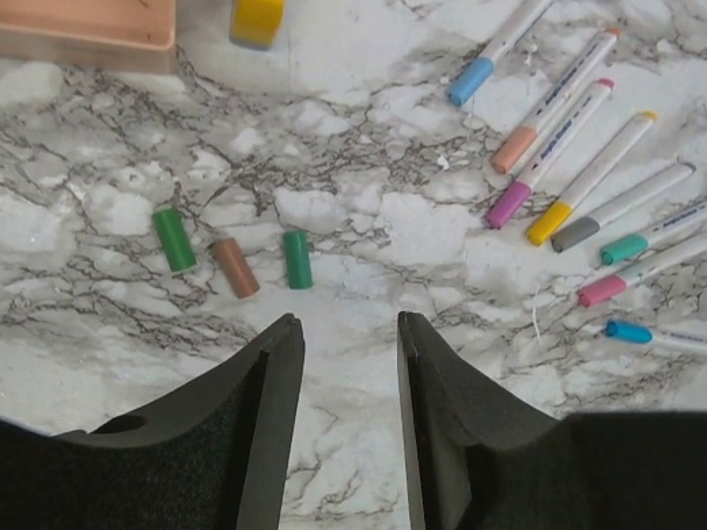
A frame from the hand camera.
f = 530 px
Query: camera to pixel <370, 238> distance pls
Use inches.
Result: Its depth is about 11.8 inches.
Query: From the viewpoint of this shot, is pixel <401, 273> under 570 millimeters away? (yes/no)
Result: Yes
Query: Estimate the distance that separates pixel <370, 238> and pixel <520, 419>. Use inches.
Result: Approximately 9.0 inches.
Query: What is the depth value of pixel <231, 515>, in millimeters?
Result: 75 millimeters.
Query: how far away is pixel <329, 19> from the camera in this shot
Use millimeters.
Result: That's 283 millimeters.
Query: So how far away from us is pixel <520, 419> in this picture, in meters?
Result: I'd say 0.074 meters.
